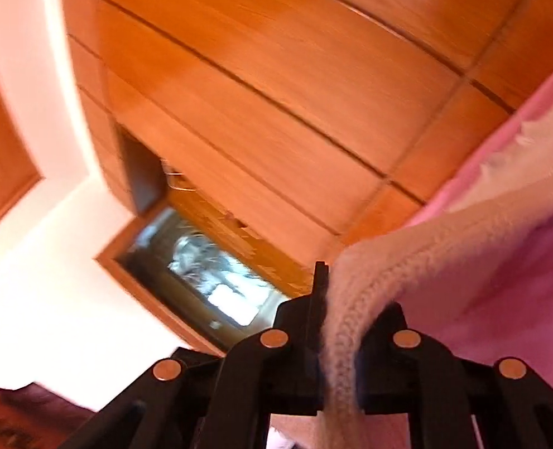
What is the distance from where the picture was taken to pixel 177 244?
2.72 m

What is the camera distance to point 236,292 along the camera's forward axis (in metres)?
2.77

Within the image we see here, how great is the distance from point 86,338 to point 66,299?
1.052 feet

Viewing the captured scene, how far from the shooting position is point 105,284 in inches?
90.21

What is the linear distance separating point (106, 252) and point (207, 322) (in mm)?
964

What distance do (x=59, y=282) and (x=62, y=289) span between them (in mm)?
60

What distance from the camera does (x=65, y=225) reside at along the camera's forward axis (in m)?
2.35

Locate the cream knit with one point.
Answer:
(528,199)

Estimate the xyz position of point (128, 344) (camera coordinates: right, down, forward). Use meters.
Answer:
(-1.071, 0.861, 2.156)

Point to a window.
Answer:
[205, 268]

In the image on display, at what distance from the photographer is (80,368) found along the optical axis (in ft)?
6.28

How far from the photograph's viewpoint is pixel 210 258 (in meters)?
2.76

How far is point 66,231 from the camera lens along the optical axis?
233.1cm

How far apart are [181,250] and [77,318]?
103.7 cm

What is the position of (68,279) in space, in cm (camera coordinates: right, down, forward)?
(-156.1, 44.0, 218.5)

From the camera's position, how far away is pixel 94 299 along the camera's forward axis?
220.6 centimetres
